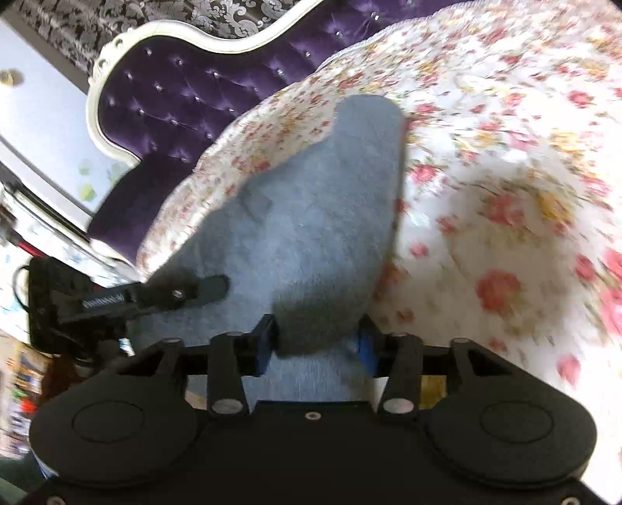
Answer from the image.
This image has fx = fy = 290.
Estimate the distance that separates the point at 313,114 and the purple tufted headboard at 175,101. Reply in plain English.
Answer: The distance is about 54.0 cm.
Looking at this photo, what's the depth of the point at 313,114? Reply in plain English.
Answer: Approximately 40.3 cm.
How far off is the point at 223,61 from the point at 134,233? Reply in plain English.
Answer: About 52.4 cm apart.
Straight-line distance, the point at 297,142 to the point at 374,198? Reply in plain English.
Answer: It's about 23.9 cm.
Give me the depth of the purple tufted headboard at 175,101. Reply in plain English.
Answer: The purple tufted headboard at 175,101 sits about 68.3 cm away.
how far is the point at 497,331 from the point at 123,85 in real life
Reply in plain English.
Answer: Straight line: 100.2 cm.
